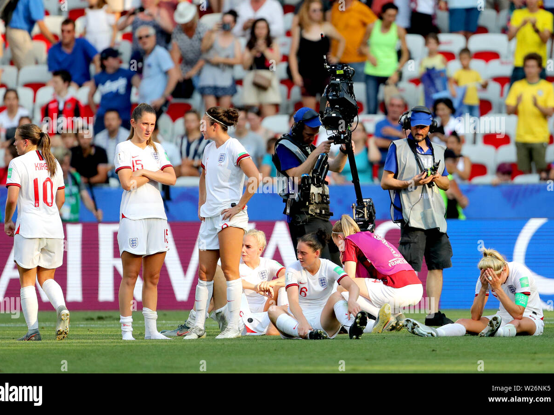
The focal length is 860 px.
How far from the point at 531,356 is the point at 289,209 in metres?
3.11

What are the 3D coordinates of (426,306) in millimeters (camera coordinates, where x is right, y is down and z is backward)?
(1736, 1144, -9992)

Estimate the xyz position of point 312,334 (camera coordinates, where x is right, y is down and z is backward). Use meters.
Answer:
(0.31, 1.10, -7.43)

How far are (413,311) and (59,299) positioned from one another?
489cm

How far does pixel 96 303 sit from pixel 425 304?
4502 mm

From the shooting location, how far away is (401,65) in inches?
588

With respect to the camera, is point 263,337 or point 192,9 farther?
point 192,9

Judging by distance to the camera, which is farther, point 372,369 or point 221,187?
point 221,187

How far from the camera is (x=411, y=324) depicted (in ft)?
25.2

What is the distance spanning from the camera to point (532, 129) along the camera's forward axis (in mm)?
13800

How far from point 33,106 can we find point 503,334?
10688mm

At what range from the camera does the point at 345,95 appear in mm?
8456

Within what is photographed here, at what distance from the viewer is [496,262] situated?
7610mm

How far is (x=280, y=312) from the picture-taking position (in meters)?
7.70

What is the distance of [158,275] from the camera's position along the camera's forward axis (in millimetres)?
7706

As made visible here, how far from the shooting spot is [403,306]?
8240 millimetres

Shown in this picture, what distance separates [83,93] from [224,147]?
26.3 ft

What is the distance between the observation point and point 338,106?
8440 mm

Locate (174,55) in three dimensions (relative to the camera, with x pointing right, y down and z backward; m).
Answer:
(-1.80, -2.66, -15.11)

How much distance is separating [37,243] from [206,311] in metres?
1.65
